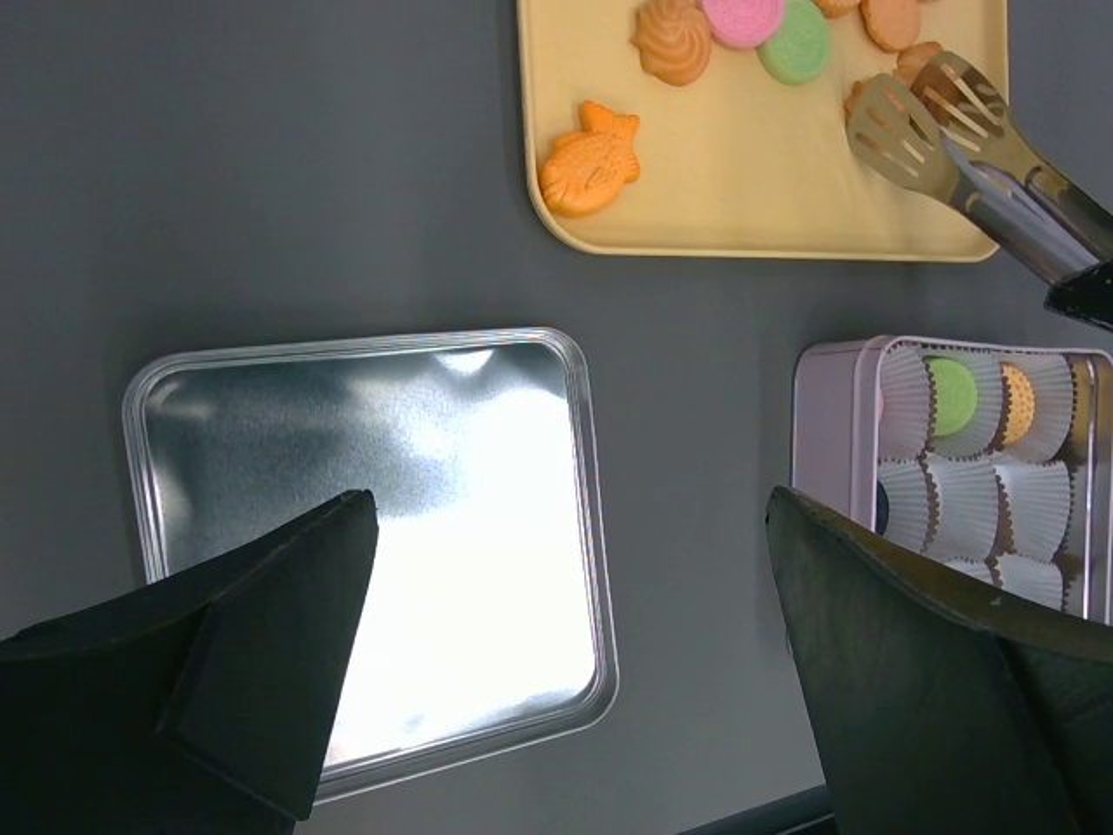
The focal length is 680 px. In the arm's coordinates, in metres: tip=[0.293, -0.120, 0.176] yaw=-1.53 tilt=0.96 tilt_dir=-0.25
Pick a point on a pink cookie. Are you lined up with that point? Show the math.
Pink cookie: pixel (743, 25)
Where the gripper would land if it went straight down: (437, 472)
Error right in the picture ≈ 0.146 m
Error up in the picture ≈ 0.219 m
Picture right, in the arm's axes = (cos(yaw), sin(yaw)) = (cos(-1.53), sin(-1.53)) = (0.041, -0.999)
Picture up, in the arm's axes = (-sin(yaw), cos(yaw)) = (0.999, 0.041)
Move = error right × picture right + error up × picture up = 0.146 × (0.041, -0.999) + 0.219 × (0.999, 0.041) = (0.225, -0.137) m
Goal = tip + move = (0.293, -0.120) + (0.225, -0.137) = (0.518, -0.257) m
Length of the move = √(0.225² + (-0.137)²) = 0.263 m
Lined up (within 0.02 m)? 0.263 ≥ 0.02, so no
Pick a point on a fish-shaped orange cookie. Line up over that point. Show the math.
Fish-shaped orange cookie: pixel (593, 160)
Where the gripper would land if it went straight down: (437, 472)
Error right in the picture ≈ 0.064 m
Error up in the picture ≈ 0.138 m
Picture right, in the arm's axes = (cos(yaw), sin(yaw)) = (cos(-1.53), sin(-1.53)) = (0.041, -0.999)
Picture up, in the arm's axes = (-sin(yaw), cos(yaw)) = (0.999, 0.041)
Move = error right × picture right + error up × picture up = 0.064 × (0.041, -0.999) + 0.138 × (0.999, 0.041) = (0.140, -0.058) m
Goal = tip + move = (0.293, -0.120) + (0.140, -0.058) = (0.433, -0.178) m
Length of the move = √(0.140² + (-0.058)²) = 0.152 m
Lined up already (within 0.02 m)? 0.152 ≥ 0.02, so no
